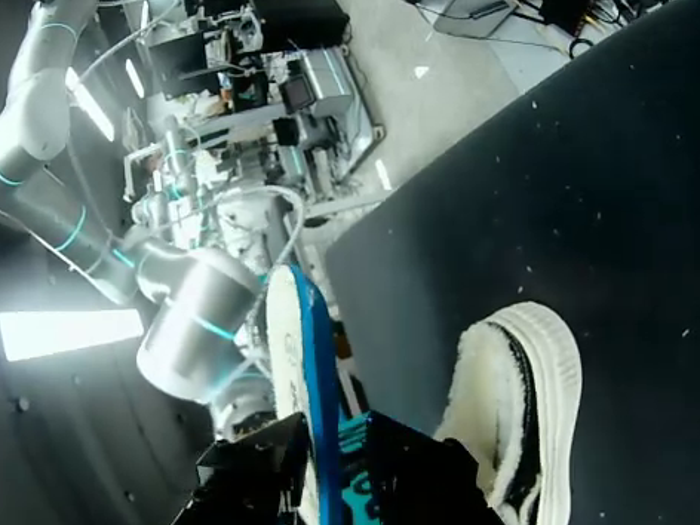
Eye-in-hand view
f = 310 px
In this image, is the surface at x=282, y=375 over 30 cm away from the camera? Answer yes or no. No.
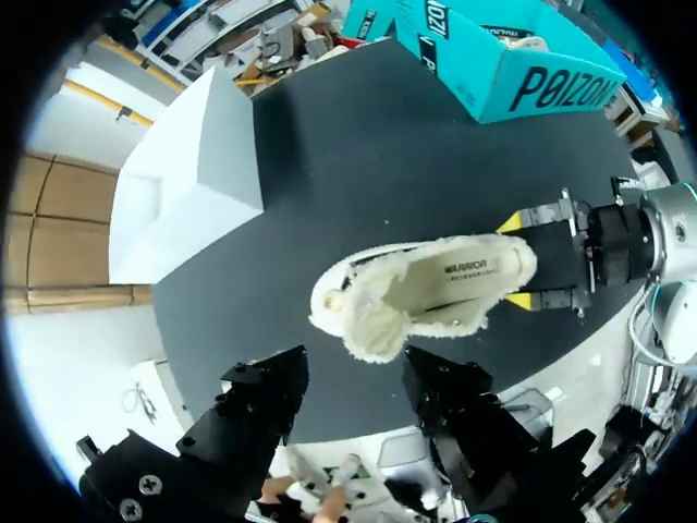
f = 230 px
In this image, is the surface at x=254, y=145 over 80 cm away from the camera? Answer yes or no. No.
